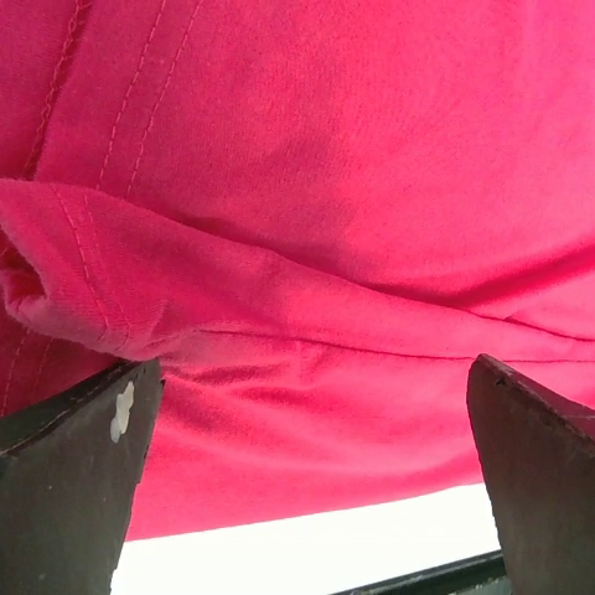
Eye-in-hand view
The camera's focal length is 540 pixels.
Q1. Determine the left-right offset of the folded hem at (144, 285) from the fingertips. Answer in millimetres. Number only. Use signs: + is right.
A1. -40

